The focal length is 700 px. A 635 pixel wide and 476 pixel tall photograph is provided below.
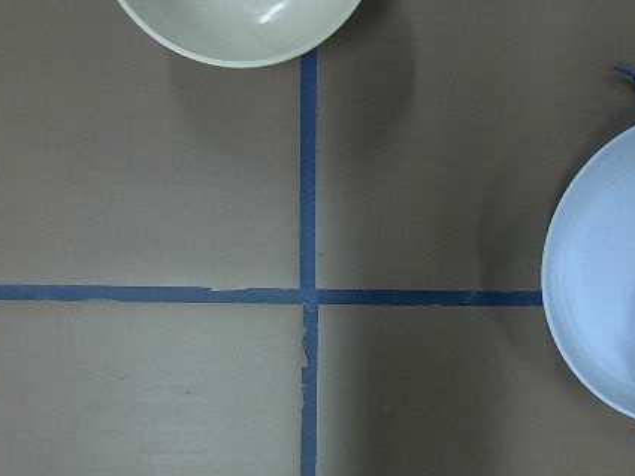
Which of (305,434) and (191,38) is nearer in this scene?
(191,38)

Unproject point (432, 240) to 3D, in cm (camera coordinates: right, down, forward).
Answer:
(7.3, 0.2, 43.7)

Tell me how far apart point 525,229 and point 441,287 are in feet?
0.21

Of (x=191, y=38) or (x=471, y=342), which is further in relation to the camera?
(x=471, y=342)

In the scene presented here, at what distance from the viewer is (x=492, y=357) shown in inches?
17.45

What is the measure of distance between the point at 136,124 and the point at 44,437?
210 millimetres

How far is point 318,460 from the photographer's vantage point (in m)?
0.45

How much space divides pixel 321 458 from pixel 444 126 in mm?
228

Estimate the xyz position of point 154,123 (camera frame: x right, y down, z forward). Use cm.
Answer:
(-9.8, -6.9, 43.7)

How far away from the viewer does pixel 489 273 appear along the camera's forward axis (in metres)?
0.44

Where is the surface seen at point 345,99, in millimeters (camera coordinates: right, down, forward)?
(18, -84, 430)

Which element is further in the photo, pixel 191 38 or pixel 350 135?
pixel 350 135

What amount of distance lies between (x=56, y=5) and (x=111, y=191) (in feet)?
0.37

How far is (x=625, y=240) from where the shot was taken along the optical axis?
42.8cm

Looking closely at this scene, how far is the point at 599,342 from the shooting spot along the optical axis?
428mm

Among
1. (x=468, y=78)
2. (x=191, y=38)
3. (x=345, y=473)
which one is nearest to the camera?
(x=191, y=38)

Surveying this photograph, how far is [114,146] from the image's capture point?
0.44m

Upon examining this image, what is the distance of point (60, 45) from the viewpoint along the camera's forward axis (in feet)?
1.43

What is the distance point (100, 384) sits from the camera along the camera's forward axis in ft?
1.49

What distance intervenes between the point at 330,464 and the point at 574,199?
230 mm

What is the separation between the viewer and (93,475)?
1.516ft

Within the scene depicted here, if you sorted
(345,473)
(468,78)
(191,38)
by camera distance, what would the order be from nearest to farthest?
(191,38) → (468,78) → (345,473)

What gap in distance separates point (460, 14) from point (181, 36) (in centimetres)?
16.4
